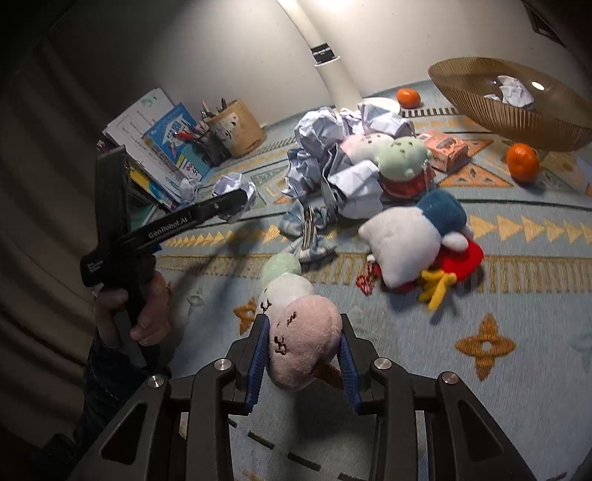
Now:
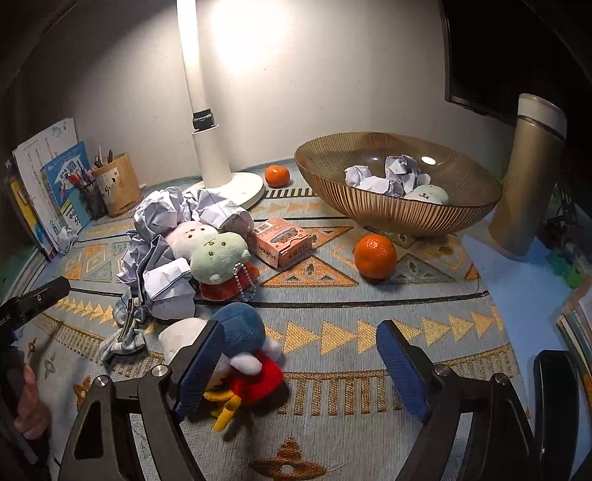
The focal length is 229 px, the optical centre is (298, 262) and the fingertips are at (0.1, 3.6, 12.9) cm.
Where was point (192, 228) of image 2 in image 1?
[365, 137]
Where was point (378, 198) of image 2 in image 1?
[520, 112]
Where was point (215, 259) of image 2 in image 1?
[407, 156]
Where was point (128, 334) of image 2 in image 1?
[313, 240]
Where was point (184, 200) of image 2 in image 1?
[341, 118]
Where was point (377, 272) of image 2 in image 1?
[526, 176]
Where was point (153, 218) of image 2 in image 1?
[322, 131]
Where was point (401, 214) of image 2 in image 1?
[538, 128]
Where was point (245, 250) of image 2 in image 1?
[428, 150]
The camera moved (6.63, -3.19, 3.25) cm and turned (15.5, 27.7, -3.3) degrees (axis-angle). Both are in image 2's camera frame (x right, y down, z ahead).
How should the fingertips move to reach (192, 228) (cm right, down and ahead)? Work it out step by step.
In image 1: (365, 137)
Lens distortion: too large to triangulate
Depth: about 19.5 cm
Right of the camera: about -9.9 cm
Down from the camera: about -3.1 cm
From the fingertips = (right, down, depth) - fingertips = (-9.9, -3.1, 19.5) - (0.1, 3.6, 12.9) = (-10.0, -6.7, 6.6) cm
Between the fingers? no
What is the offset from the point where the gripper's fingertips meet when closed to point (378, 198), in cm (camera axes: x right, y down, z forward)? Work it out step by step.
In image 1: (520, 112)
Lens distortion: too large to triangulate
Depth: about 16.8 cm
Right of the camera: about 6.3 cm
Down from the camera: about -5.0 cm
From the fingertips = (right, down, depth) - fingertips = (6.3, -5.0, 16.8) - (0.1, 3.6, 12.9) = (6.2, -8.6, 3.9) cm
Between the fingers? no
